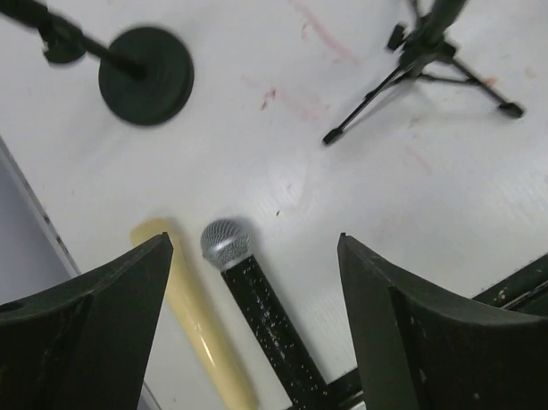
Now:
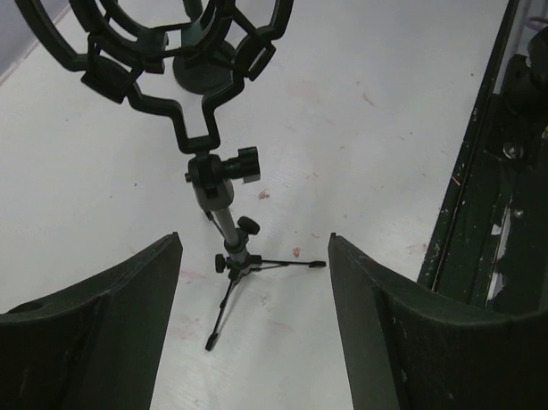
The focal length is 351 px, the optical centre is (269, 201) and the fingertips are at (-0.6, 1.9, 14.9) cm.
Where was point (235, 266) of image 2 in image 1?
[417, 45]
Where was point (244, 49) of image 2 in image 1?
out of view
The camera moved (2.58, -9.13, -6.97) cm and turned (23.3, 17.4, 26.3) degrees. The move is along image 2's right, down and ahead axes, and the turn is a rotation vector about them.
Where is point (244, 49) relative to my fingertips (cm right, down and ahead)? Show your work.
Same point in image 1: out of view, so can't triangulate
Depth ≈ 14.4 cm
Right of the camera = (x − centre x) × depth ÷ focal length = (244 − 269) × 14.4 ÷ 351 = -1.0 cm
Down from the camera = (y − centre y) × depth ÷ focal length = (49 − 201) × 14.4 ÷ 351 = -6.2 cm
From the fingertips = (right, down, depth) − fingertips = (-1.0, -6.2, 14.4) − (-0.6, 1.9, 14.9) = (-0.4, -8.1, -0.5) cm
Between the fingers? no
